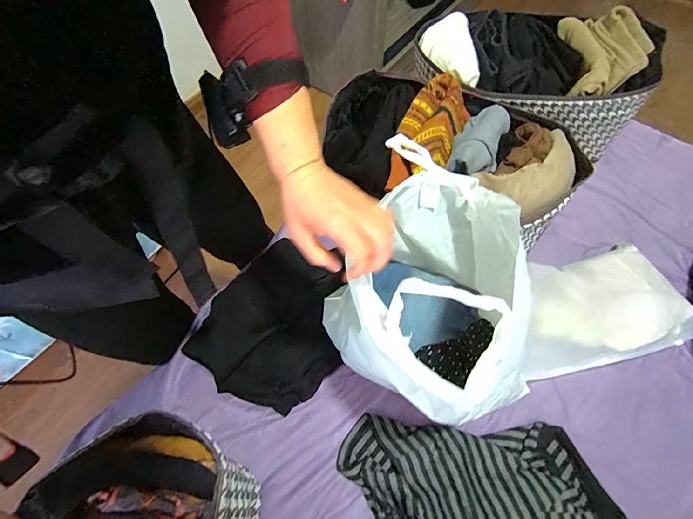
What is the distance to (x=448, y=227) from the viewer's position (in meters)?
0.600

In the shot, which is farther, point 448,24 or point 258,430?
point 448,24

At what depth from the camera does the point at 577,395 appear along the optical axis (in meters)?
0.637

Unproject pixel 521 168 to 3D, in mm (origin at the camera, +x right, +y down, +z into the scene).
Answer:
(305, -160, 645)

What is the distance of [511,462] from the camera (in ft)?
1.863

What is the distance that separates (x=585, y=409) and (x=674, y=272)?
0.364 meters

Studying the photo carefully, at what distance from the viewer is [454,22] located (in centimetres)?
81.9

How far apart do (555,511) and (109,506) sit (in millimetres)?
586

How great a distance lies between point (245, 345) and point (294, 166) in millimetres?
385

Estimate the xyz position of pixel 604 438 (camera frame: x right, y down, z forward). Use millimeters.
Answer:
(420, 291, 601)

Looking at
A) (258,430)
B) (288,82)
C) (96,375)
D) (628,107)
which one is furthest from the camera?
(96,375)

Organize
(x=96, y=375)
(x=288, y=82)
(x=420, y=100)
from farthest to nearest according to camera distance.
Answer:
(x=96, y=375), (x=420, y=100), (x=288, y=82)

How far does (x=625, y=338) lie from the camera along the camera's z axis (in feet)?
2.030

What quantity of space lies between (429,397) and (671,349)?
52.9 cm

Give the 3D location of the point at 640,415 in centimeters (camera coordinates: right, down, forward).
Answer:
(49.6, 26.3, 62.4)

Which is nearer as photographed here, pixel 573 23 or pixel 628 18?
pixel 628 18

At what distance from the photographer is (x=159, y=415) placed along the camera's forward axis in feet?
1.601

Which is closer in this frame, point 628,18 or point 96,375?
point 628,18

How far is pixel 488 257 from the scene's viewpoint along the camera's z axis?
59.0 centimetres

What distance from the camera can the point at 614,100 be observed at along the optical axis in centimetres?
73.9

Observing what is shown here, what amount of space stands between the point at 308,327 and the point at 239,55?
1.418 feet

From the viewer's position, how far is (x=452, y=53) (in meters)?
0.774

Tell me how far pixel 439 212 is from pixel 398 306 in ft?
0.881
